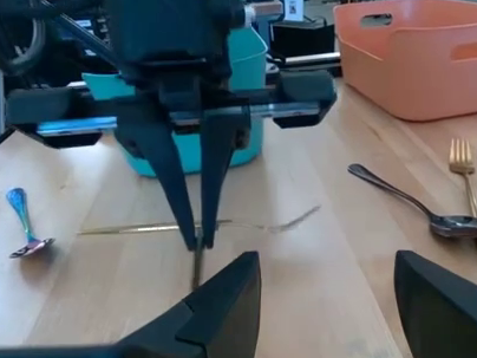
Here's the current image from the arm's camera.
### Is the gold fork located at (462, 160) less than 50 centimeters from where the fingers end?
Yep

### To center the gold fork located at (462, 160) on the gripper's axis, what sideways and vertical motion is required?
Right by 16.9 centimeters; down by 3.9 centimeters

